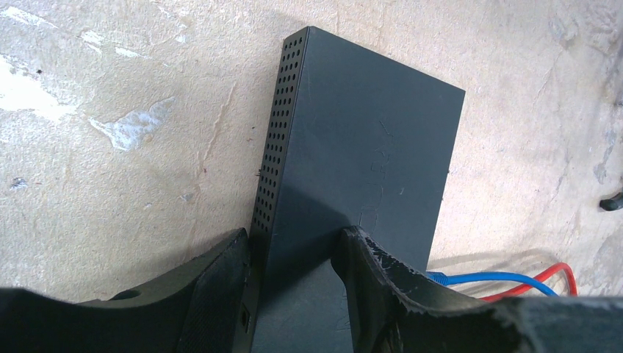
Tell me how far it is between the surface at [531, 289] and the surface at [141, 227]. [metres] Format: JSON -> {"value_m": 0.326}
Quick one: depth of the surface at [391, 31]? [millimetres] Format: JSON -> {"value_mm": 173}
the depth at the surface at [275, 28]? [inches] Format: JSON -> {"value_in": 5.6}
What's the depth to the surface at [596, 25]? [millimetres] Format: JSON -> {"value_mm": 276}
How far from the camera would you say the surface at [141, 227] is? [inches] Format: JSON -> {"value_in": 5.1}
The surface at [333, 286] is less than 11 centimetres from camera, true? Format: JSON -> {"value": false}
